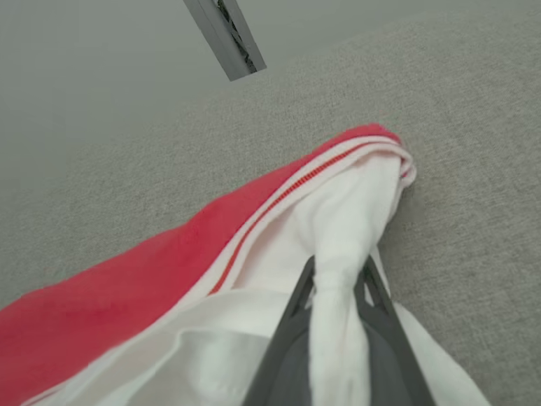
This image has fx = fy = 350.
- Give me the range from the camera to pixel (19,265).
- ~0.222 m
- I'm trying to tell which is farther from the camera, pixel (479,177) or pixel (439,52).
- pixel (439,52)
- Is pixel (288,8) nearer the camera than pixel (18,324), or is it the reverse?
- pixel (18,324)
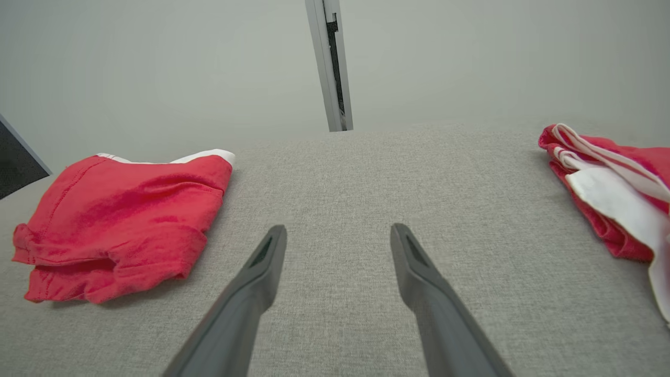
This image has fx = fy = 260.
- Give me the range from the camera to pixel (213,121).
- ~0.697 m
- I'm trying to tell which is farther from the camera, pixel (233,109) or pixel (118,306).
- pixel (233,109)
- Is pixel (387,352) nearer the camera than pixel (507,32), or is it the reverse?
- pixel (387,352)
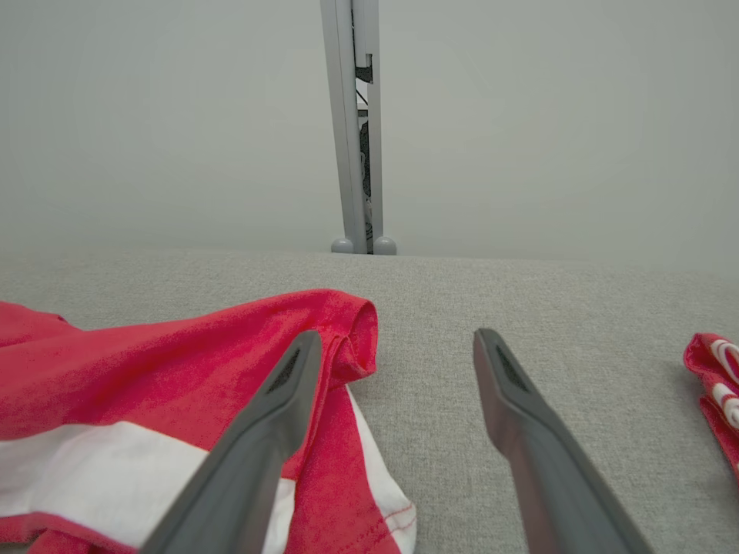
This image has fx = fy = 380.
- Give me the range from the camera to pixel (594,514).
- ~0.053 m
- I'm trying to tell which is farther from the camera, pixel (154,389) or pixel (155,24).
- pixel (155,24)
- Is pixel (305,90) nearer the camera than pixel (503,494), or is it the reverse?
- pixel (503,494)
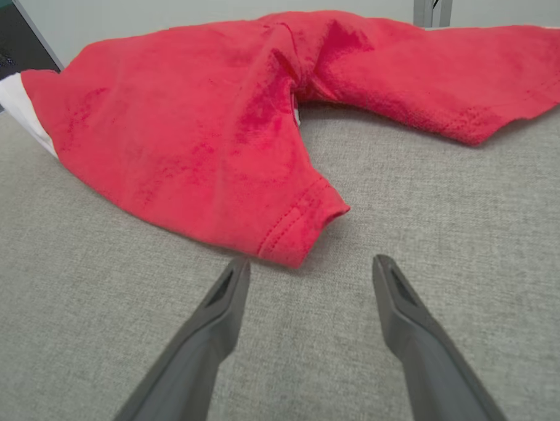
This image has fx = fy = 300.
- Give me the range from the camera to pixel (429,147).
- ~0.159 m
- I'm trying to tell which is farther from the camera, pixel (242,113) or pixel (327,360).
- pixel (242,113)
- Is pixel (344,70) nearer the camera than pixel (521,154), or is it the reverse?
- pixel (521,154)
